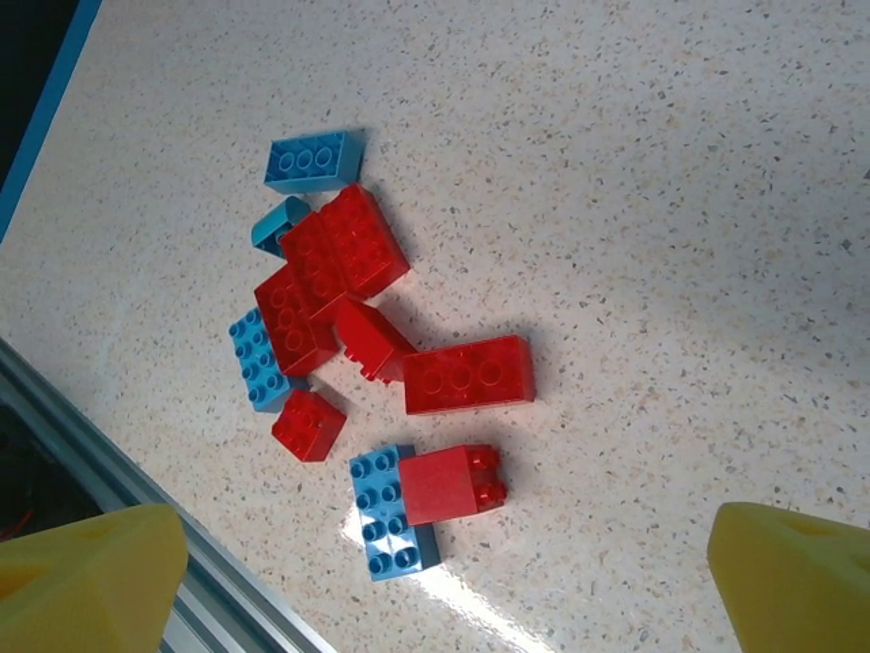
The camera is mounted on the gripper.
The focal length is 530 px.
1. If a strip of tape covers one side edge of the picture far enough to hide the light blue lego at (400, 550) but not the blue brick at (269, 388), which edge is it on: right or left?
right
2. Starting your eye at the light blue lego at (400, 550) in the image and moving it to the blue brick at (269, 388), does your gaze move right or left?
left
